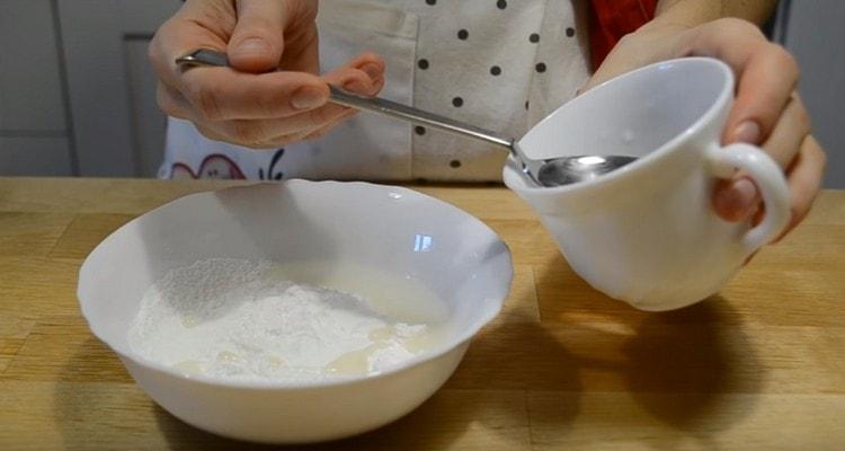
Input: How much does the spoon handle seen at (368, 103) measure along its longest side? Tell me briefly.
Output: The longest measurement of the spoon handle seen at (368, 103) is around 0.139 meters.
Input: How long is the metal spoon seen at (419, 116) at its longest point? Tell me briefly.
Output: The physical length of the metal spoon seen at (419, 116) comes to roughly 0.182 meters.
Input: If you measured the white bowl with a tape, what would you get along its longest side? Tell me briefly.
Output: Physically, the white bowl is about 0.177 meters in length.
